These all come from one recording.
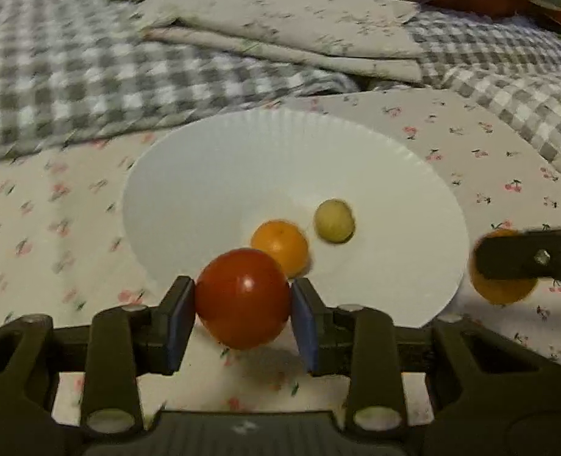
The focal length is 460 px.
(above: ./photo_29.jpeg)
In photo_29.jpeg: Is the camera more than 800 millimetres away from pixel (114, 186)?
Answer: No.
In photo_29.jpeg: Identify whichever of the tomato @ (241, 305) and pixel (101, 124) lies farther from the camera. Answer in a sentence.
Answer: Pixel (101, 124) sits farther back.
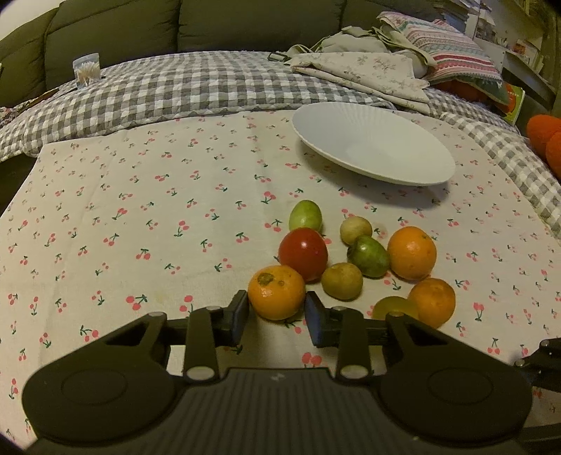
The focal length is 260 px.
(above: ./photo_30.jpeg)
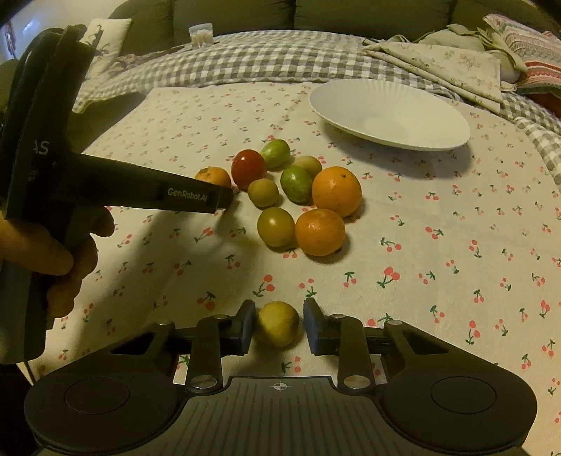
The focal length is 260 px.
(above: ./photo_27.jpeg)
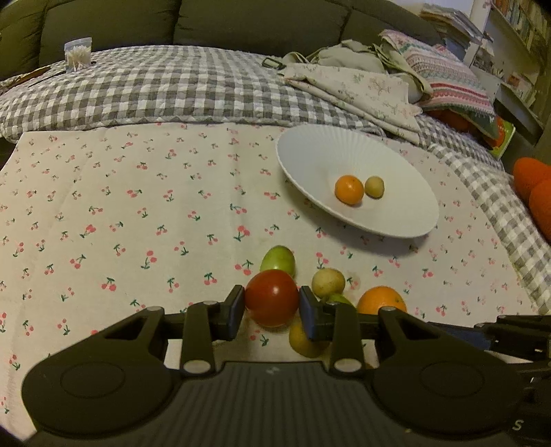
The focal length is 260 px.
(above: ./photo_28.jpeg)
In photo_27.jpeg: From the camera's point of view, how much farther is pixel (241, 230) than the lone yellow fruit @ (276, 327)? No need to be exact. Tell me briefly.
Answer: 89 millimetres more distance.
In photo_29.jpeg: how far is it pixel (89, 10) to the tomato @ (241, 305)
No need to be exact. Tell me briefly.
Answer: Around 490 millimetres.
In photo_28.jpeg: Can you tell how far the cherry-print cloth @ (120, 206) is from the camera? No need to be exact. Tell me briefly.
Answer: About 229 millimetres from the camera.
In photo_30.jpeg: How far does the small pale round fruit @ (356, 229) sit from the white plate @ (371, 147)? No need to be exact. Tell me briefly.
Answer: Best guess: 188 millimetres.
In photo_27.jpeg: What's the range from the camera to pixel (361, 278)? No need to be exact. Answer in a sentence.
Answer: The depth is 178 millimetres.
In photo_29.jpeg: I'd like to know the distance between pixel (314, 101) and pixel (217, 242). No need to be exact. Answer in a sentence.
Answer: I get 186 millimetres.
